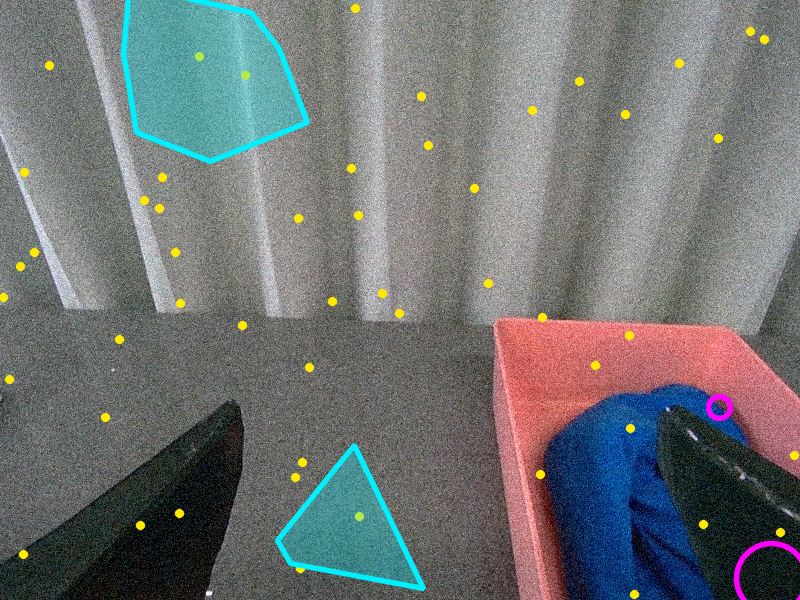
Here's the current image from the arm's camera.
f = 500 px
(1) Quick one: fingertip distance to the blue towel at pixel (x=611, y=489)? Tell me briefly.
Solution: roughly 12.3 inches
